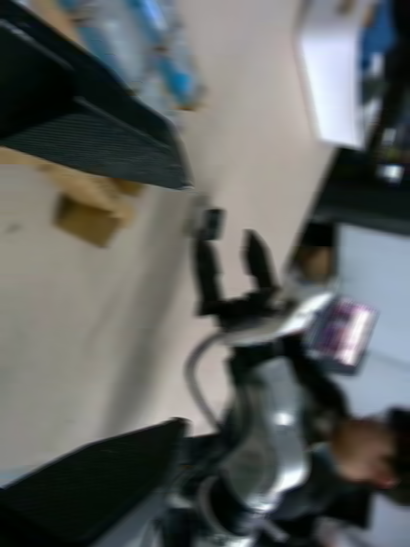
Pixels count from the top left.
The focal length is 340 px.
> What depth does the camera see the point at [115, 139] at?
6.8 cm
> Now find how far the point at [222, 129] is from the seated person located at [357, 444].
90.0 cm
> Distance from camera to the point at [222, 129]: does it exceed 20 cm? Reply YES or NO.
YES
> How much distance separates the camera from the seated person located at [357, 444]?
89.9 cm
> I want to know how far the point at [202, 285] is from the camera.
33.6 cm
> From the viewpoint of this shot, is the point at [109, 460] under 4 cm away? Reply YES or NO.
NO
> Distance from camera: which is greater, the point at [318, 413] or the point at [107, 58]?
the point at [318, 413]
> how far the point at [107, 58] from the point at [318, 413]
104.4 cm
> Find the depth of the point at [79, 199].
24.1 cm
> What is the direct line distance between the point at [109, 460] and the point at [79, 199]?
19.9 cm
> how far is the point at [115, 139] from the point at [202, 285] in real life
27.2 cm
